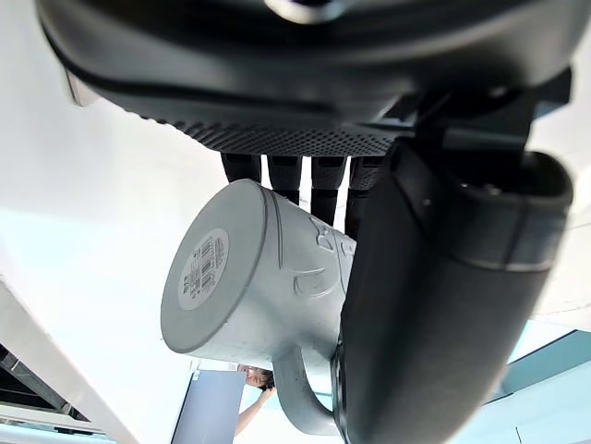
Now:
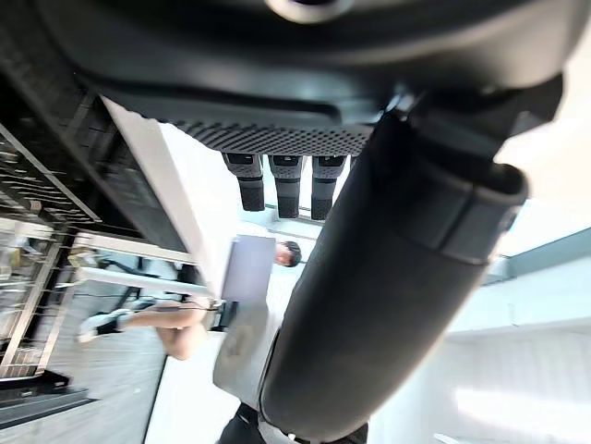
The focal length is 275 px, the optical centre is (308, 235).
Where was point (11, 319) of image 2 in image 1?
out of view
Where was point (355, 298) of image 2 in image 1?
on the gripper
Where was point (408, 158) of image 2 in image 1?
on the gripper
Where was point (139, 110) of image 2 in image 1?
on the gripper
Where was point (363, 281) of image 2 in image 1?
on the gripper
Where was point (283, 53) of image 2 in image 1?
on the gripper
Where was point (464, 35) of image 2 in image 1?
on the gripper
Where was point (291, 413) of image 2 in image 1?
on the gripper
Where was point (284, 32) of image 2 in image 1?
on the gripper
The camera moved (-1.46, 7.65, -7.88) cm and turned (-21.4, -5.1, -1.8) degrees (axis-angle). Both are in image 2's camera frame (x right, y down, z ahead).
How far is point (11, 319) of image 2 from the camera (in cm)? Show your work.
In image 1: out of view, so can't triangulate
Depth by eye ≈ 47.9 cm
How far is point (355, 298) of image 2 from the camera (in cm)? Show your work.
In image 1: it moves with the camera, so can't triangulate
Depth by eye ≈ 5.4 cm
